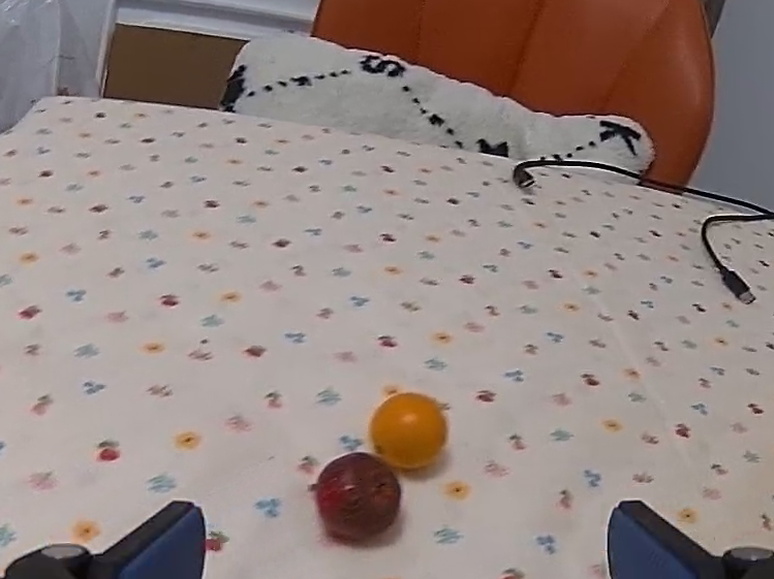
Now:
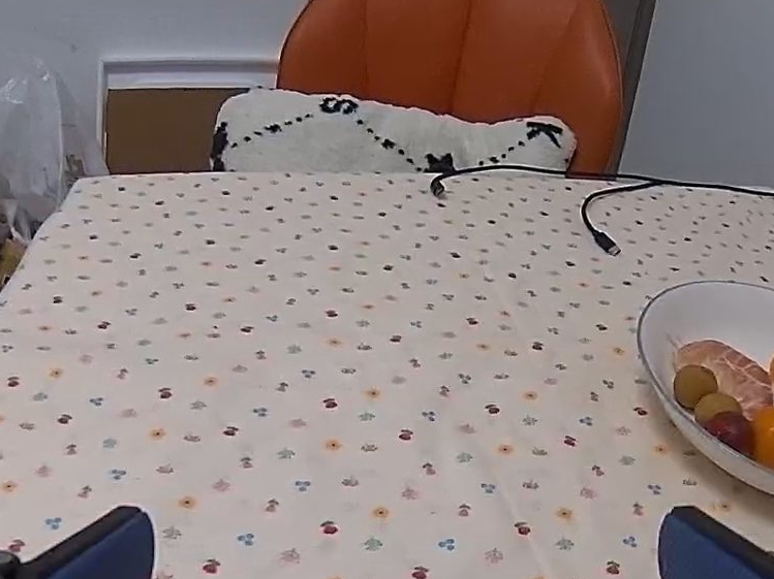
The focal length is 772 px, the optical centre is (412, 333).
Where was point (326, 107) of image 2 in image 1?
[367, 66]
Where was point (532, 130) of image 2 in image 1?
[606, 131]
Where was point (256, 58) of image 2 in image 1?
[283, 13]
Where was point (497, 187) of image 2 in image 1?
[594, 190]
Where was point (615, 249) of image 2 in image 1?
[748, 295]
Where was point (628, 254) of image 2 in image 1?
[764, 305]
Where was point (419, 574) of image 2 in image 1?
out of view
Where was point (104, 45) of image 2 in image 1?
out of view
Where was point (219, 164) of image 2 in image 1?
[231, 111]
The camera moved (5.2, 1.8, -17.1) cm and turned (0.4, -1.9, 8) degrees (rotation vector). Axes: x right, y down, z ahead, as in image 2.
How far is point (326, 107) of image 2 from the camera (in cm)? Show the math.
Match in image 1: (367, 66)
Lens distortion: too large to triangulate
Depth by eye ≈ 98.8 cm
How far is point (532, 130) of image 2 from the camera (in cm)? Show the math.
Match in image 1: (606, 131)
Lens distortion: too large to triangulate
Depth by eye ≈ 98.4 cm
